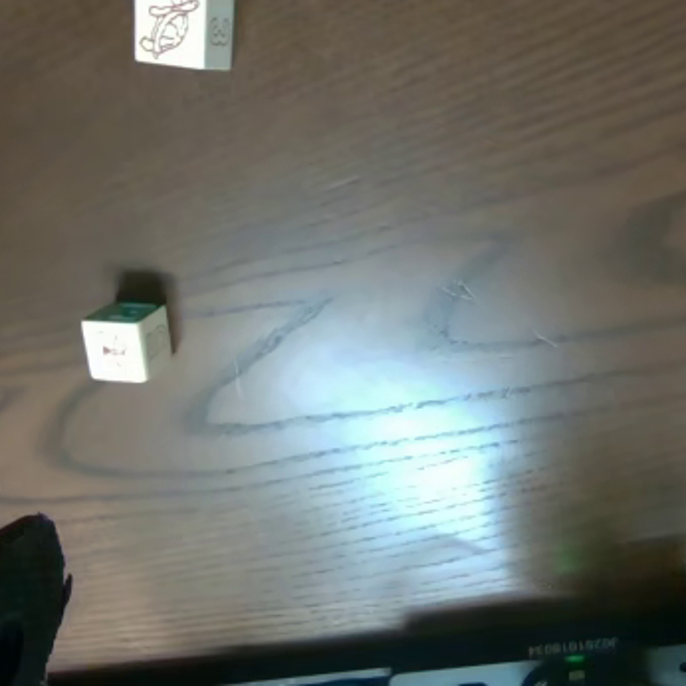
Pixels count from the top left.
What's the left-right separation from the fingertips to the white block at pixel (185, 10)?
Left 2.8 inches.
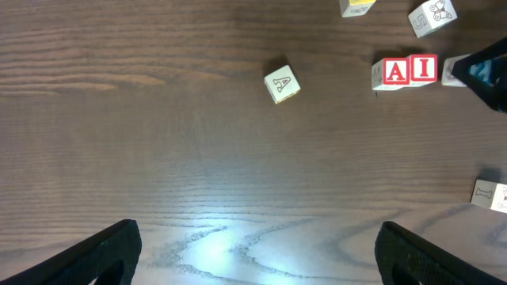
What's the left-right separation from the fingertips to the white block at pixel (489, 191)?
Right 10.4 inches.
